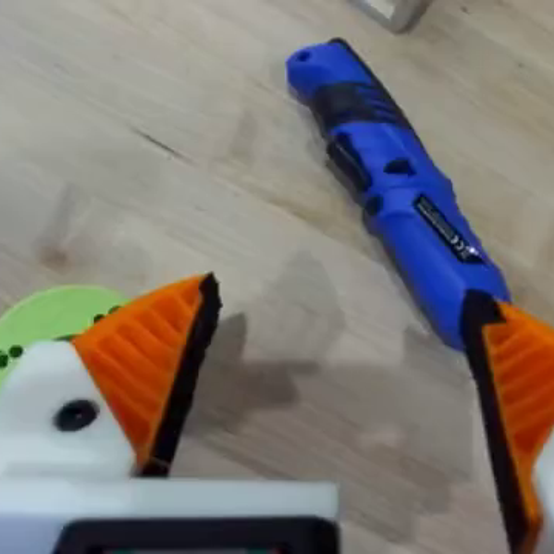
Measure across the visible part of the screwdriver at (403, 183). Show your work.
True size ≈ 4.6 cm
Edges: (363, 210), (432, 165)
Apparent size = sqrt((432 - 363)^2 + (210 - 165)^2) = 82 px
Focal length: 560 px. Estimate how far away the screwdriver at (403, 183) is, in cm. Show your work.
Depth = focal length * true size / apparent size = 560 * 4.6 / 82 = 31.4 cm
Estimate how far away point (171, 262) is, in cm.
31.1
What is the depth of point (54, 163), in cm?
30.8
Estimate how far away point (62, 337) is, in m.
0.261
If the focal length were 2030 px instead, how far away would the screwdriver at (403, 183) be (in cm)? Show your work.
Depth = focal length * true size / apparent size = 2030 * 4.6 / 82 = 113.9 cm
